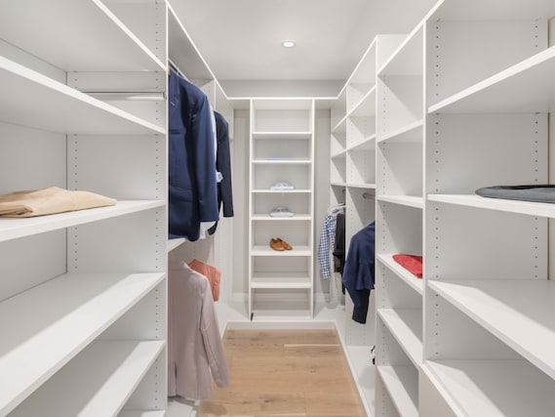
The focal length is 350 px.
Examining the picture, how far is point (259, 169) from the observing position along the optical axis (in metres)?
3.88

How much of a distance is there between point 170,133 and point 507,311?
1.54 m

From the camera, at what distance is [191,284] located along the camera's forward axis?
2.01 m

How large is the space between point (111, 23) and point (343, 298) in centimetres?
325

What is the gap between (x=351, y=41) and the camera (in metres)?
2.78

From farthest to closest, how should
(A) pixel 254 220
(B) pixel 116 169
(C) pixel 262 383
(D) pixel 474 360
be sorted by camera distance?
1. (A) pixel 254 220
2. (C) pixel 262 383
3. (B) pixel 116 169
4. (D) pixel 474 360

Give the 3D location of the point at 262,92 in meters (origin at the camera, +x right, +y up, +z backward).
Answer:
(-0.16, 1.25, -3.77)

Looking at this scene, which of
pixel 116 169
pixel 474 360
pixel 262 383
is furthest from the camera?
pixel 262 383

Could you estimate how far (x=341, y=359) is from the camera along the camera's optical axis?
279 centimetres

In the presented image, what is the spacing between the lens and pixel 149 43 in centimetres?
146

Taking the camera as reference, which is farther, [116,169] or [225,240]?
[225,240]

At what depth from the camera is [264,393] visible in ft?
7.76

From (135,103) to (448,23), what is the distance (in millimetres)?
1243

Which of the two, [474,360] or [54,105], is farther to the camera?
[474,360]

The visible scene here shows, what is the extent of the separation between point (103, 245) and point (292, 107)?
2.70 meters

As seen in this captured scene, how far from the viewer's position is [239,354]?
2902mm

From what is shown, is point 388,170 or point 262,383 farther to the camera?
point 262,383

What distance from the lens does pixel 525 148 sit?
46.5 inches

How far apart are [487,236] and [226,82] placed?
127 inches

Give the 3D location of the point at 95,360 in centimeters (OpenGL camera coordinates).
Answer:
(-72, -60, -140)

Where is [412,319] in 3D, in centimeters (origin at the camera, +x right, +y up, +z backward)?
(69, -57, -176)

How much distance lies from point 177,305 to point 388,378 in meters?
1.22

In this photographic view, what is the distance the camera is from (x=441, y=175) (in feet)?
4.02
